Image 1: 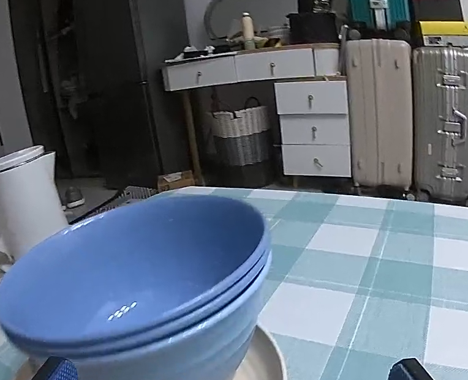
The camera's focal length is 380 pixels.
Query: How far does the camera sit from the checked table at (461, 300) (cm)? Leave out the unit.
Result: 33
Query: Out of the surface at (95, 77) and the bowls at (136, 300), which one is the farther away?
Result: surface at (95, 77)
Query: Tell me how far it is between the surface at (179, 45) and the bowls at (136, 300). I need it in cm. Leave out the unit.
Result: 258
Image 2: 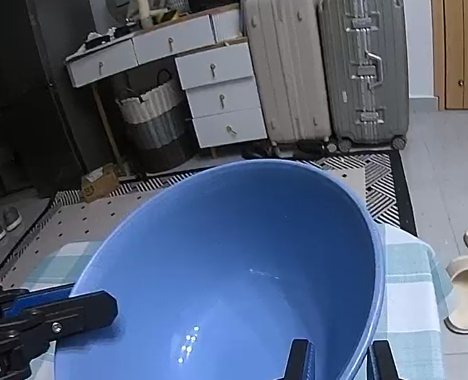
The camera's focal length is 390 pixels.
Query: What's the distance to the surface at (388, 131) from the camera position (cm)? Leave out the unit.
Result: 180
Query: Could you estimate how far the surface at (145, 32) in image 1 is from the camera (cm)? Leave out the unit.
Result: 228
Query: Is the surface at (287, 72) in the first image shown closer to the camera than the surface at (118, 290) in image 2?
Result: No.
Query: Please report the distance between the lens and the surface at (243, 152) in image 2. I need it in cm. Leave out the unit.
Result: 214
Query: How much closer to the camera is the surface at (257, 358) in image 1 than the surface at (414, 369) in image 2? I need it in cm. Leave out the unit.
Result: 9
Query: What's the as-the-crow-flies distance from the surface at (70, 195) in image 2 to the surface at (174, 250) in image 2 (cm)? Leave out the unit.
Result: 247
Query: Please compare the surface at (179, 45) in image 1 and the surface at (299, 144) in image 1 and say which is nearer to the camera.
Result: surface at (299, 144) in image 1
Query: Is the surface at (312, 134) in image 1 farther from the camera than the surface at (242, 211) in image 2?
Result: Yes.
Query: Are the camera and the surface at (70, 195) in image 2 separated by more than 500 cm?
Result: No.
